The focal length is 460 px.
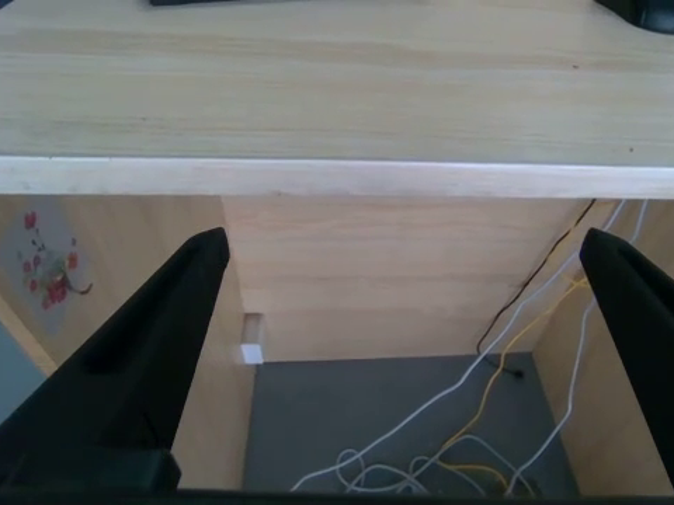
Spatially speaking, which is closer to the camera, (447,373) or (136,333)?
(136,333)

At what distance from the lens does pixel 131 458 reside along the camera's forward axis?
69 mm

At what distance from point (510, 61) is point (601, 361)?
844 mm

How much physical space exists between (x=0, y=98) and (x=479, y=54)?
0.867ft

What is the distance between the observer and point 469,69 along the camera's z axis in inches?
10.71

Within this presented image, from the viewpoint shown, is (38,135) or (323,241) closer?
(38,135)

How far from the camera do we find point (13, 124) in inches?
8.61

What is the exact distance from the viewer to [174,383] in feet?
0.323

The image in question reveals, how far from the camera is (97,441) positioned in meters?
0.071

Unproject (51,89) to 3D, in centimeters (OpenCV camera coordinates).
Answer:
(-14.2, -8.1, 24.2)

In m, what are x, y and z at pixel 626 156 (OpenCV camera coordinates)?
(0.143, -0.048, 0.219)

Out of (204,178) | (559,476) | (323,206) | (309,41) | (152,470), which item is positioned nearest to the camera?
(152,470)

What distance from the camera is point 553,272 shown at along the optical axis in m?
0.975

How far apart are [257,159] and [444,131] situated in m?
0.092

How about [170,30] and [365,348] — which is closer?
[170,30]

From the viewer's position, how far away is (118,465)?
0.068m

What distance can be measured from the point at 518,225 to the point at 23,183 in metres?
0.835

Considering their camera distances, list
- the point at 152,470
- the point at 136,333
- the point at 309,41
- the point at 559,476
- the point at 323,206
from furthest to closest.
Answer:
the point at 559,476 → the point at 323,206 → the point at 309,41 → the point at 136,333 → the point at 152,470

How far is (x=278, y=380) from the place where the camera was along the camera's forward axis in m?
1.152

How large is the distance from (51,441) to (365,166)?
162 mm

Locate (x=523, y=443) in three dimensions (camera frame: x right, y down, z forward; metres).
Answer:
(0.443, 0.459, 1.062)

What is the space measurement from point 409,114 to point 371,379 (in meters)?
1.006

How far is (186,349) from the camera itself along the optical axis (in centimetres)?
10.5
